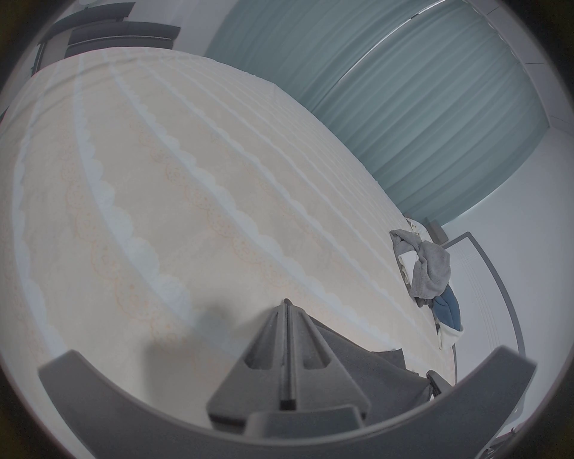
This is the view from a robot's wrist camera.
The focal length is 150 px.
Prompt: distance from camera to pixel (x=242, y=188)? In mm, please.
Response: 148 millimeters

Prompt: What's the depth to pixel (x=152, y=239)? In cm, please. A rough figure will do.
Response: 8 centimeters

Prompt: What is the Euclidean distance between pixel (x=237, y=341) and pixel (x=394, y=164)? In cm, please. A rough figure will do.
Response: 157 centimeters

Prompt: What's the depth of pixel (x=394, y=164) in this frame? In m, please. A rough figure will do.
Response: 1.12 meters

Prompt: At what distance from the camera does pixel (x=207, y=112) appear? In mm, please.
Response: 182 millimeters

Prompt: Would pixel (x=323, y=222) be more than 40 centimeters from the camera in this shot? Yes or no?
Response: No

